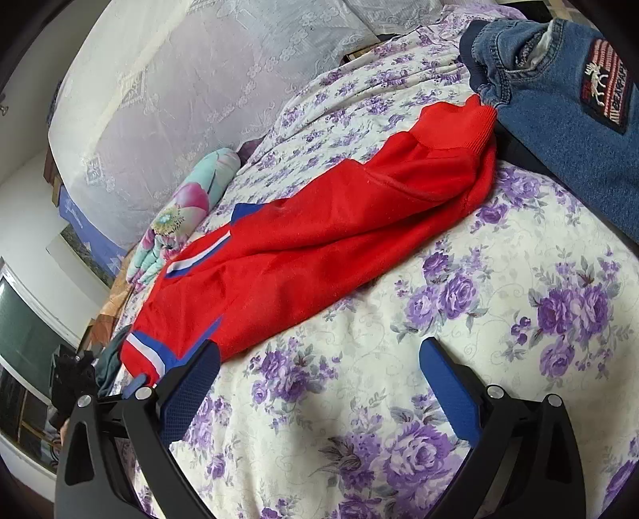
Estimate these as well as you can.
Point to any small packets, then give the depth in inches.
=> I can't spot any small packets.
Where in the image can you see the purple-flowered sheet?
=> <499, 319>
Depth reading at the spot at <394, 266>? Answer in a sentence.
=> That's 5.7 in.
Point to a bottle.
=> I don't see the bottle anywhere in the frame.
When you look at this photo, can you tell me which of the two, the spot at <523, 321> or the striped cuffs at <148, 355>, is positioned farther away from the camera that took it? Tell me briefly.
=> Farther: the striped cuffs at <148, 355>
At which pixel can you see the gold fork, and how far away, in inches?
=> No gold fork in view, so I can't say.
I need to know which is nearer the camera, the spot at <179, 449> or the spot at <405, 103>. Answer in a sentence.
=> The spot at <179, 449> is the nearer one.
